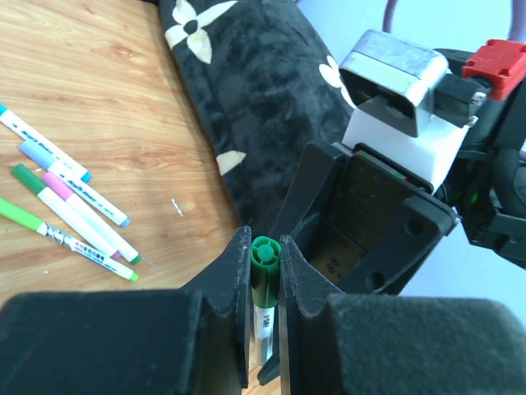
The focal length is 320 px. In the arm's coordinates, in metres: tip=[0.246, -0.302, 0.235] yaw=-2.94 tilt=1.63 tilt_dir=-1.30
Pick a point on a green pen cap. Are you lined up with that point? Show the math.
Green pen cap: at (11, 211)
Spot straight below the gripper: (68, 352)
Gap right in the picture ~ -0.093 m
Gap up in the picture ~ 0.084 m
Picture right, in the arm's axes = (cos(yaw), sin(yaw)) = (cos(-2.94), sin(-2.94)) = (-0.980, -0.200)
Picture up, in the arm's axes = (-sin(yaw), cos(yaw)) = (0.200, -0.980)
Move = gap right * picture right + gap up * picture up = -0.093 * (-0.980, -0.200) + 0.084 * (0.200, -0.980) = (0.108, -0.064) m
New position = tip + move = (0.246, -0.302) + (0.108, -0.064) = (0.354, -0.366) m
Length of the move = sqrt(0.108**2 + (-0.064)**2) = 0.126 m
Lined up (within 0.02 m)? 0.126 >= 0.02, so no
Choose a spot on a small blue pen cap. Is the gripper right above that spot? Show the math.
Small blue pen cap: at (31, 148)
Spot straight below the gripper: (68, 352)
Gap right in the picture ~ -0.113 m
Gap up in the picture ~ 0.152 m
Picture right, in the arm's axes = (cos(yaw), sin(yaw)) = (cos(-2.94), sin(-2.94)) = (-0.980, -0.200)
Picture up, in the arm's axes = (-sin(yaw), cos(yaw)) = (0.200, -0.980)
Move = gap right * picture right + gap up * picture up = -0.113 * (-0.980, -0.200) + 0.152 * (0.200, -0.980) = (0.141, -0.126) m
New position = tip + move = (0.246, -0.302) + (0.141, -0.126) = (0.387, -0.428) m
Length of the move = sqrt(0.141**2 + (-0.126)**2) = 0.189 m
Lined up (within 0.02 m)? 0.189 >= 0.02, so no
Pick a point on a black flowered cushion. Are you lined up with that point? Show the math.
Black flowered cushion: at (260, 73)
Spot straight below the gripper: (68, 352)
Gap right in the picture ~ 0.045 m
Gap up in the picture ~ 0.371 m
Picture right, in the arm's axes = (cos(yaw), sin(yaw)) = (cos(-2.94), sin(-2.94)) = (-0.980, -0.200)
Picture up, in the arm's axes = (-sin(yaw), cos(yaw)) = (0.200, -0.980)
Move = gap right * picture right + gap up * picture up = 0.045 * (-0.980, -0.200) + 0.371 * (0.200, -0.980) = (0.030, -0.373) m
New position = tip + move = (0.246, -0.302) + (0.030, -0.373) = (0.276, -0.675) m
Length of the move = sqrt(0.030**2 + (-0.373)**2) = 0.374 m
Lined up (within 0.02 m)? 0.374 >= 0.02, so no
